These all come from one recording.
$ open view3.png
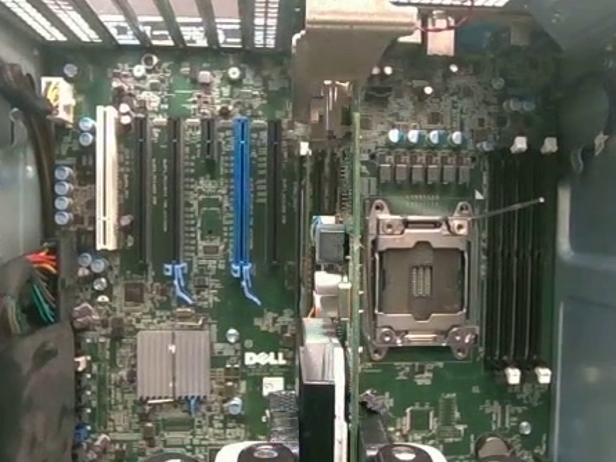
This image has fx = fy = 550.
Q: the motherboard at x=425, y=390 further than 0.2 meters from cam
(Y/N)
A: Y.
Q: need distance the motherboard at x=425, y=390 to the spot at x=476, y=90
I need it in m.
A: 0.199
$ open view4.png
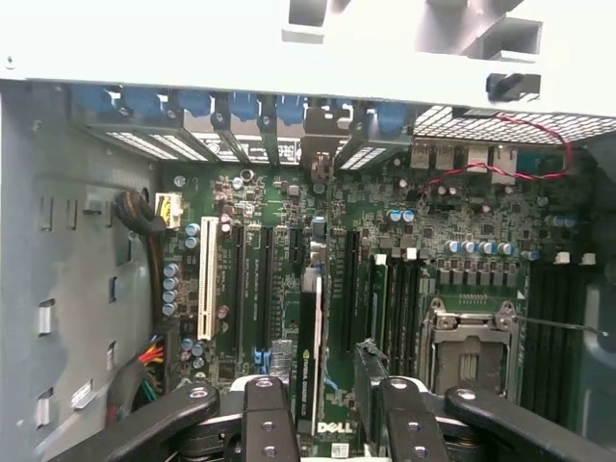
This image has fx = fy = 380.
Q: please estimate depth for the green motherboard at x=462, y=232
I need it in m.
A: 0.283
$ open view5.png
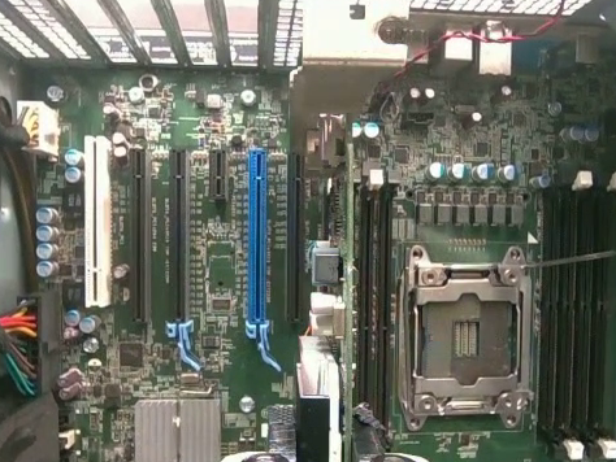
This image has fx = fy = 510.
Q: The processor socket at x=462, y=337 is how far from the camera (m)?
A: 0.282
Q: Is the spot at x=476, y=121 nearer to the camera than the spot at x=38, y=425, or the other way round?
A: spot at x=38, y=425
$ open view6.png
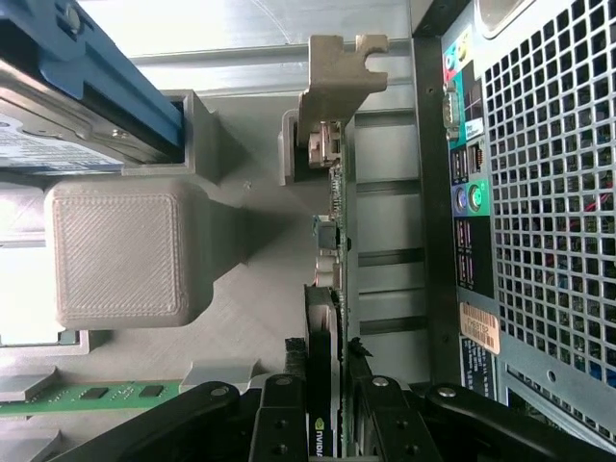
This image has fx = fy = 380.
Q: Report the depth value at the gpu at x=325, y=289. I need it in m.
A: 0.150
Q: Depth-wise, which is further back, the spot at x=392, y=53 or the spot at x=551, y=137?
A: spot at x=392, y=53
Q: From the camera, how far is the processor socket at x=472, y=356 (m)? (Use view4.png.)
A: 0.286
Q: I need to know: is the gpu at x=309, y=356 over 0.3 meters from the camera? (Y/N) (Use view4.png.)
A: N.
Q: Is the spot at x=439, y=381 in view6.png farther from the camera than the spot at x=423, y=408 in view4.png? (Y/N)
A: Y.
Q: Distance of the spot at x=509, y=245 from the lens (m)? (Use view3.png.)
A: 0.358
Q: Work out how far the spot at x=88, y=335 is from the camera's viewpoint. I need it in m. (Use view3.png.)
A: 0.335
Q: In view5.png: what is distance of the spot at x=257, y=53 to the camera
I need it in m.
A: 0.251
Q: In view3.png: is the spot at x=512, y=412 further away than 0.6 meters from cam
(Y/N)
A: N.
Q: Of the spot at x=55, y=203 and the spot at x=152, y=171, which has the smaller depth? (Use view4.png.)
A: spot at x=55, y=203
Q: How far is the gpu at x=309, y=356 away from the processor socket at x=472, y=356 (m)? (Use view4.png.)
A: 0.151
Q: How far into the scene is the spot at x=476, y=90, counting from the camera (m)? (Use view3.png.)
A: 0.356
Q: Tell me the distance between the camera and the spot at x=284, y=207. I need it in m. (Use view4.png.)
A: 0.276
